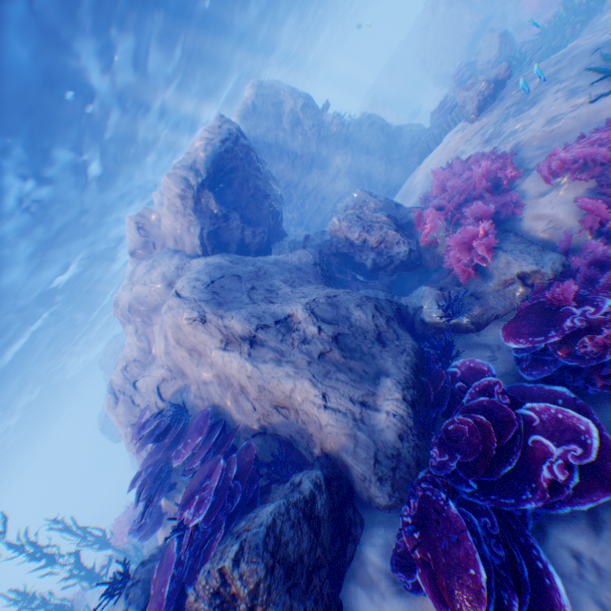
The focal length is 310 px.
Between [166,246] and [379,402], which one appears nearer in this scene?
[379,402]

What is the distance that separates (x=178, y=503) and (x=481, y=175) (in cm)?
909

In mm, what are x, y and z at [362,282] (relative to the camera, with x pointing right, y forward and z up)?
(1752, 9422, 721)

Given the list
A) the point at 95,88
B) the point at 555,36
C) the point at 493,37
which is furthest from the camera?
the point at 493,37

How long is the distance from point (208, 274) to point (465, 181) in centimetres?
632

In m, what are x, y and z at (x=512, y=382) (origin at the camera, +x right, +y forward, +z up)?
(2.93, 4.33, -1.09)

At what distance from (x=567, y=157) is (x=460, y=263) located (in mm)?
2354

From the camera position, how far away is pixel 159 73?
1286 centimetres

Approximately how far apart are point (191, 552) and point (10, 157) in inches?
465

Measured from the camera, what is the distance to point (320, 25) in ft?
97.7

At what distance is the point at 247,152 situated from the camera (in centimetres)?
900

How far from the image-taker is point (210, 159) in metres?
8.18

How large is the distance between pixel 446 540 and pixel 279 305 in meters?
4.09

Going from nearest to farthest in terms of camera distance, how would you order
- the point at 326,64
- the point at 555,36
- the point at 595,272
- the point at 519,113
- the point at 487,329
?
the point at 595,272
the point at 487,329
the point at 519,113
the point at 555,36
the point at 326,64

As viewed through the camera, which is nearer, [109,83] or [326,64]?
[109,83]

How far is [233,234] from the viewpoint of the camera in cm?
877

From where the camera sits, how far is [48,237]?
13508 millimetres

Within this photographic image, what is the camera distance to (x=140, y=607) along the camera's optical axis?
4.31 metres

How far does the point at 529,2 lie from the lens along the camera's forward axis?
16.6 meters

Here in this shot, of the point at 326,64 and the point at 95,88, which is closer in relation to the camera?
the point at 95,88

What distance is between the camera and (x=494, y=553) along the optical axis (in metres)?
2.65

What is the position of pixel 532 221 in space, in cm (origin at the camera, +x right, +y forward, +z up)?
(429, 578, 158)

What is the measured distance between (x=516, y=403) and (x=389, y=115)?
115 feet
